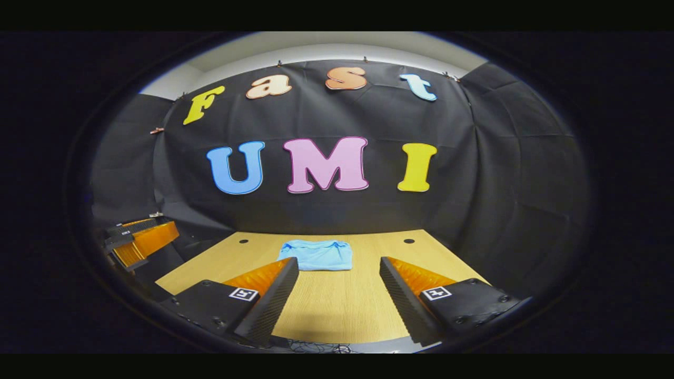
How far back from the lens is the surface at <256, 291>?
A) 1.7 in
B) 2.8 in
B) 2.8 in
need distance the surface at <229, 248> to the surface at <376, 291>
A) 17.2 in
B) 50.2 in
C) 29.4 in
C) 29.4 in
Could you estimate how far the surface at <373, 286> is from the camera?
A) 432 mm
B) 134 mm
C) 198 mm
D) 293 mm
A) 432 mm
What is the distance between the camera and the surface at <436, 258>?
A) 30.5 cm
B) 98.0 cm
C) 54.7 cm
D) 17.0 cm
C) 54.7 cm
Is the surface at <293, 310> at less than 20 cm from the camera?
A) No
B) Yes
A) No
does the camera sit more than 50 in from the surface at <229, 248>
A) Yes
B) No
B) No
